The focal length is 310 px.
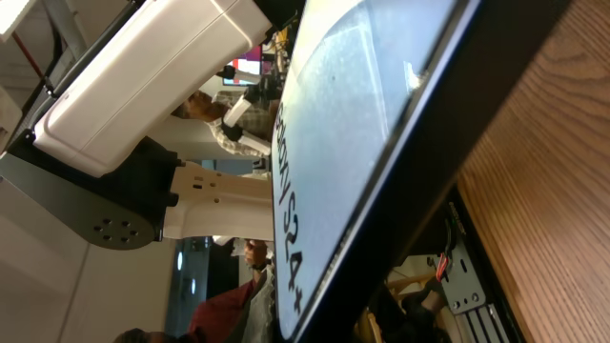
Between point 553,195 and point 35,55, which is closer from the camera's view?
point 553,195

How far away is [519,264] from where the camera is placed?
318mm

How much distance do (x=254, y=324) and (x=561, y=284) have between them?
13.11 inches

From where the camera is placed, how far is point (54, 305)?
10.526 ft

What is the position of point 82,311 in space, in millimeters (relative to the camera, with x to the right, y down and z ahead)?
(-2458, 1581, 3424)

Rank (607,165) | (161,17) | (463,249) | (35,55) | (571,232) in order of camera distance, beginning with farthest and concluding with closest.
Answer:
(35,55), (463,249), (571,232), (607,165), (161,17)

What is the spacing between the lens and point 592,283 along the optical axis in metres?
0.252

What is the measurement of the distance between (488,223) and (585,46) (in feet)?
0.647

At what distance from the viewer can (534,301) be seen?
0.990ft

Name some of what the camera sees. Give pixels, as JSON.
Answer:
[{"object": "phone", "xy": [362, 124]}]

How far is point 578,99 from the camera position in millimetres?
266

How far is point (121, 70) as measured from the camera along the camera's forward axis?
0.614 ft

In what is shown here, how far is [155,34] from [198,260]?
4.259 metres

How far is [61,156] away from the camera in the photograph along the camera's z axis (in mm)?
219

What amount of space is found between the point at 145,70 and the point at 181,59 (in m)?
0.024

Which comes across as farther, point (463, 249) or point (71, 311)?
point (71, 311)

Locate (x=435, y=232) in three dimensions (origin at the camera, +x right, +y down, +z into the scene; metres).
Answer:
(0.168, 0.079, 0.390)

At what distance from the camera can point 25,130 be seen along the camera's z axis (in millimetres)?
215
